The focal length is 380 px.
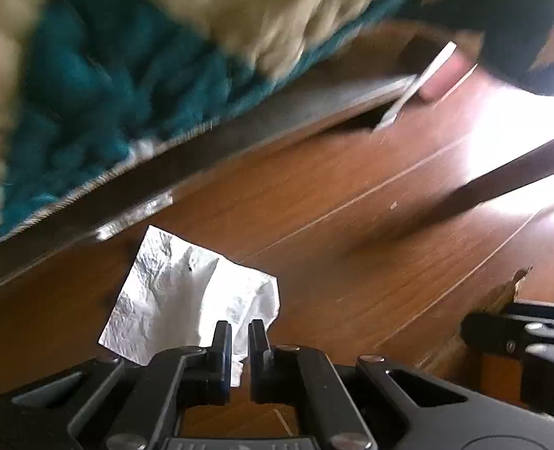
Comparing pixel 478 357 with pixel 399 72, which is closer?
pixel 399 72

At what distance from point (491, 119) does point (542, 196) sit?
14.2 centimetres

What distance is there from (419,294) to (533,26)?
0.294 metres

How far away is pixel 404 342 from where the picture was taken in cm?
38.3

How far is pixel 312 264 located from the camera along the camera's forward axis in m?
0.382

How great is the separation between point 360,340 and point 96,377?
0.334 meters

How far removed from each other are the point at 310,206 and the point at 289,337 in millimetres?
134

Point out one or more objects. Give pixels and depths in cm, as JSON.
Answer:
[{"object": "dark bar", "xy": [525, 174], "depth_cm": 35.2}, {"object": "white tissue", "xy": [187, 297], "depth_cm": 34.1}, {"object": "floor", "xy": [345, 226], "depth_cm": 39.9}]

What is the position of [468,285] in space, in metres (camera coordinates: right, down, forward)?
(0.230, 0.070, 0.415)

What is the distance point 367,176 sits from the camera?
418 mm

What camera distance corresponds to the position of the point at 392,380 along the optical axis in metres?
0.081

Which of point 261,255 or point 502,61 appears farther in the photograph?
point 261,255

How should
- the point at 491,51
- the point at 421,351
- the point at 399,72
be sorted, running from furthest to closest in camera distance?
the point at 421,351
the point at 399,72
the point at 491,51

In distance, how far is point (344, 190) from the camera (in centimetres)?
40.8

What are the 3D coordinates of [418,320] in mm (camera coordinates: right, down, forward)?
(155, 102, 391)

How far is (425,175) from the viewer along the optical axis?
437 millimetres

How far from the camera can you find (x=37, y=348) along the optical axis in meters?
0.315

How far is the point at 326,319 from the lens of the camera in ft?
1.220
